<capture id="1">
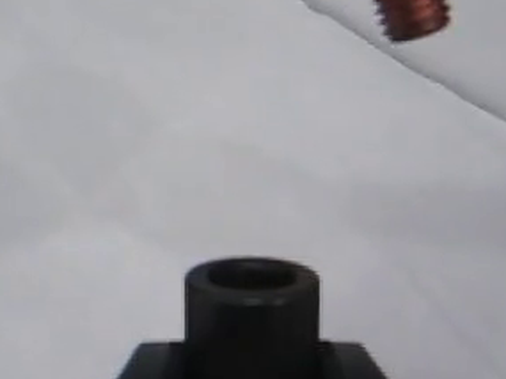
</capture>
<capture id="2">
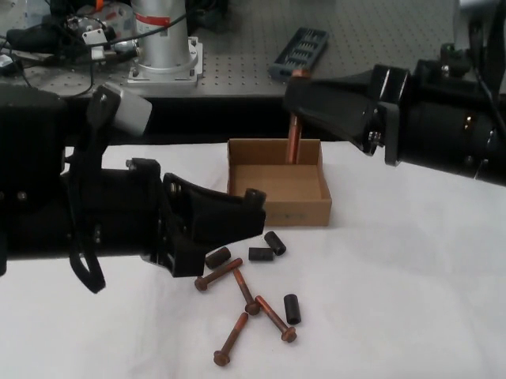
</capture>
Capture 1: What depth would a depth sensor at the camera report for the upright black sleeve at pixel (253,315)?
Approx. 103 mm.

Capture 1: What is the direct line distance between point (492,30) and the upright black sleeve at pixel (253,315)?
Approx. 625 mm.

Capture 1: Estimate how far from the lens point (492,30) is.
Approx. 684 mm.

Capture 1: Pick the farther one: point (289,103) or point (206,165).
Point (289,103).

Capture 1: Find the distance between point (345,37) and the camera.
Approx. 709 mm.

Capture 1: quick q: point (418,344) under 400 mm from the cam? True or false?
False.

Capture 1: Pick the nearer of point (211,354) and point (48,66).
Point (211,354).

